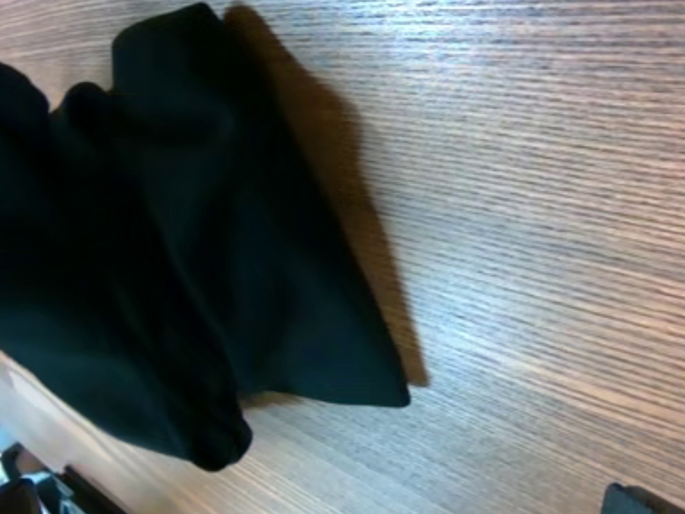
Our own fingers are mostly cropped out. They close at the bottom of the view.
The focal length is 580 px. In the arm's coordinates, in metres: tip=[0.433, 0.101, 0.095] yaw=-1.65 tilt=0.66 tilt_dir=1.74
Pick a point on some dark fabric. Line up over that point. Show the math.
Dark fabric: pixel (163, 284)
Spot straight below the gripper: (556, 259)
Error right in the image ≈ -0.127 m
Error up in the image ≈ -0.034 m
Image right, in the arm's axes = (cos(yaw), sin(yaw)) = (cos(-1.65), sin(-1.65)) = (-0.079, -0.997)
Image up, in the arm's axes = (-sin(yaw), cos(yaw)) = (0.997, -0.079)
Move = error right × image right + error up × image up = -0.127 × (-0.079, -0.997) + (-0.034) × (0.997, -0.079) = (-0.024, 0.129) m
Target = tip + move = (0.433, 0.101) + (-0.024, 0.129) = (0.409, 0.230) m
Length of the move = √((-0.024)² + 0.129²) = 0.131 m
Lined up to begin with (within 0.02 m)? 0.131 ≥ 0.02, so no
